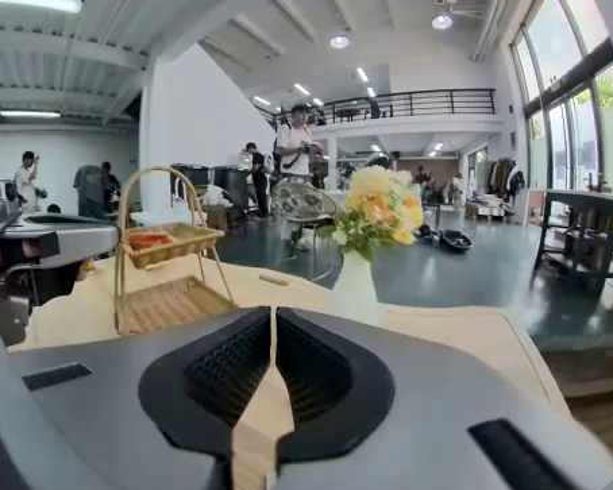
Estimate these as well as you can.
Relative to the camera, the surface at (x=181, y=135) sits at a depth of 2.289 metres.
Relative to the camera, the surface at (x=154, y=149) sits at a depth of 1.659 metres.
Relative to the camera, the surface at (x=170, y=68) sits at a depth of 1.485 metres.
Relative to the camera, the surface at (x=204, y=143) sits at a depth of 2.795 metres.
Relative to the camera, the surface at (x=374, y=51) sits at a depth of 4.240 metres.
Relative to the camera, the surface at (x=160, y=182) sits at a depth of 1.831 metres.
